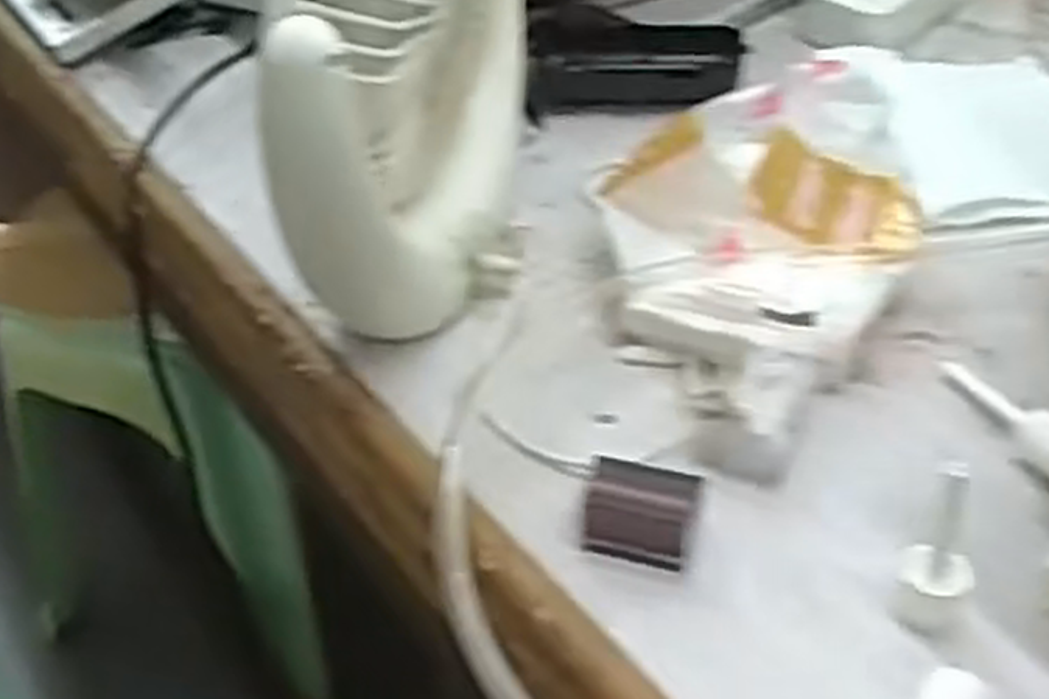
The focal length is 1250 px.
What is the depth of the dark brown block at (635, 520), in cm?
41.9
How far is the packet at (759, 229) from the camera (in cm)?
51.1
